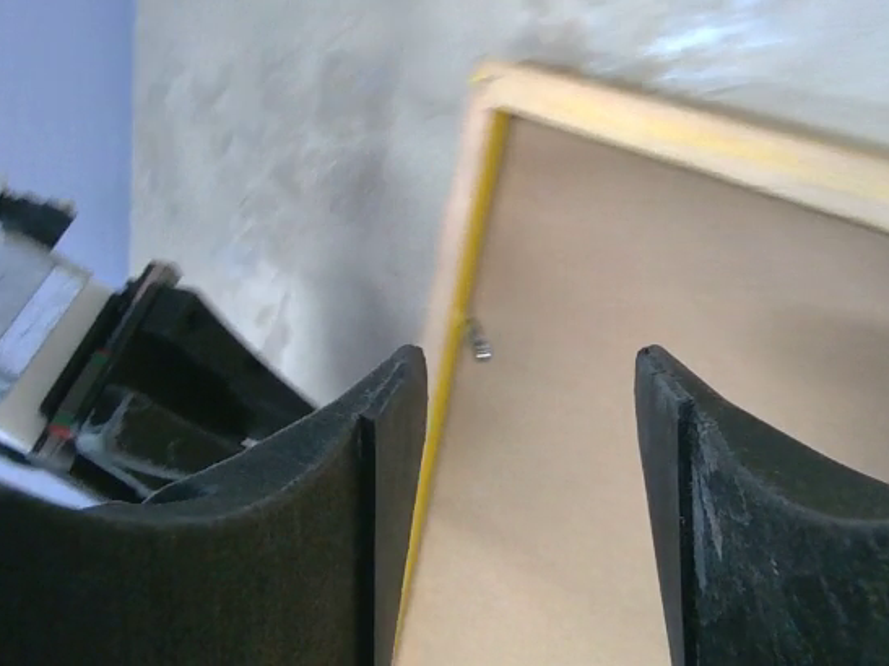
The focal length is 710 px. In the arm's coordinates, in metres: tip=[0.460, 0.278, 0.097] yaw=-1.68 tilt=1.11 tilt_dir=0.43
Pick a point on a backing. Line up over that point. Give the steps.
Backing: pixel (811, 376)
Where the gripper would land: (722, 337)
Offset right in the image ≈ 0.025 m
Offset up in the image ≈ -0.008 m
Image right, in the arm's axes = (cos(yaw), sin(yaw)) = (cos(-1.68), sin(-1.68)) = (-0.109, -0.994)
Image up, in the arm's axes = (-sin(yaw), cos(yaw)) = (0.994, -0.109)
Move = offset right · image right + offset up · image up = 0.025 · (-0.109, -0.994) + (-0.008) · (0.994, -0.109) = (-0.011, -0.024) m
New position = tip + move = (0.460, 0.278) + (-0.011, -0.024) = (0.449, 0.254) m
Distance to move = √((-0.011)² + (-0.024)²) = 0.026 m
Lined up before moving (within 0.02 m)? 0.026 ≥ 0.02, so no
